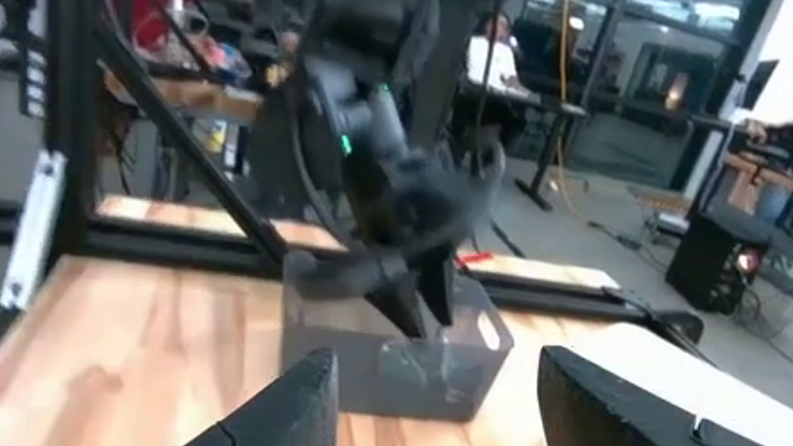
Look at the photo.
The horizontal offset in the image from the tool tip to the grey bin @ x=400, y=371 is 0.009 m to the left.
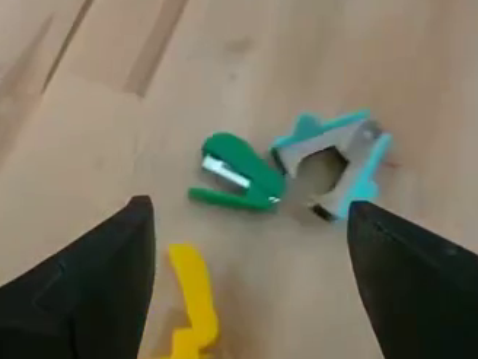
The horizontal offset in the image from the tool tip to the yellow stapler remover @ x=188, y=307 is 0.020 m to the left.
